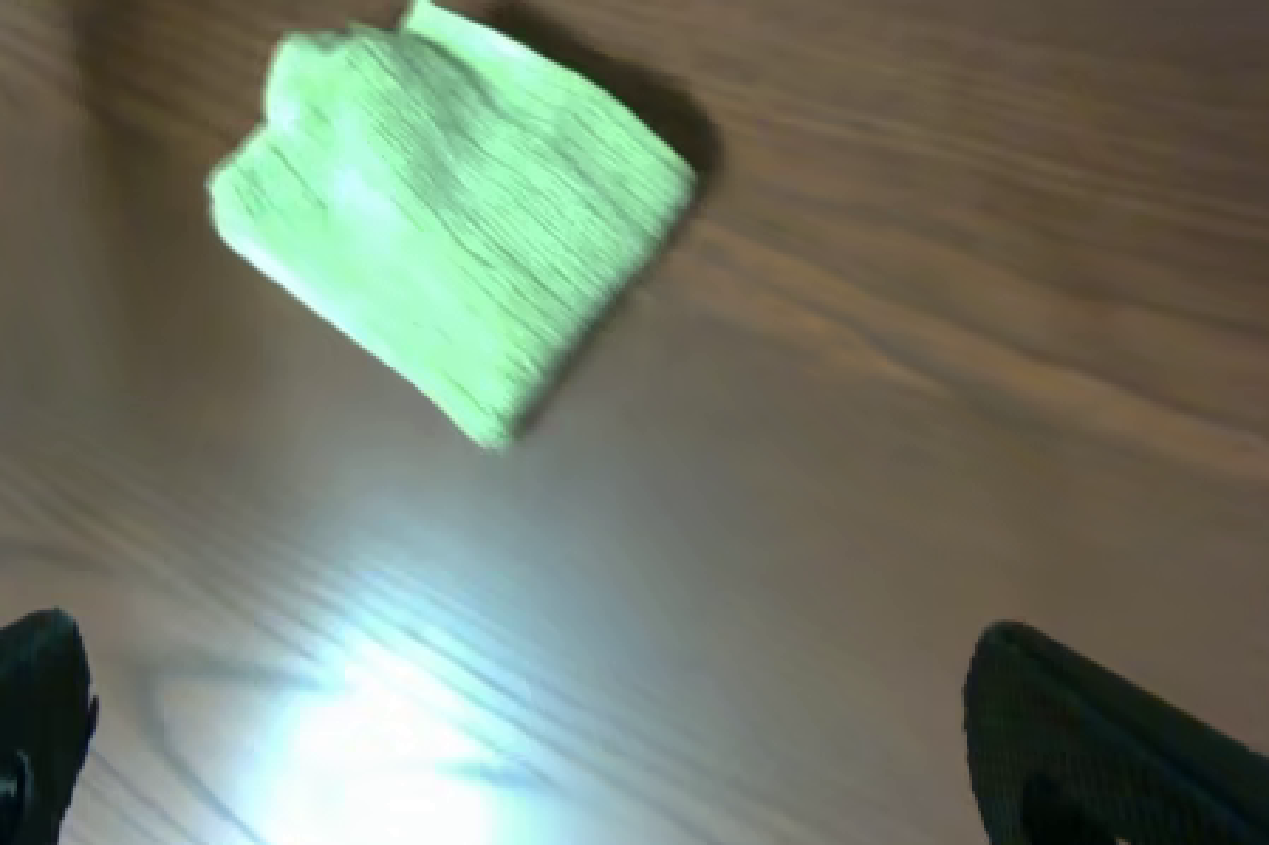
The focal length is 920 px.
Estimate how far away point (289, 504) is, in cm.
37.9
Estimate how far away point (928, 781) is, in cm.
30.0
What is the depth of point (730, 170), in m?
0.343
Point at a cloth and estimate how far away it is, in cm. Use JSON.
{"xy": [453, 196], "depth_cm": 32.2}
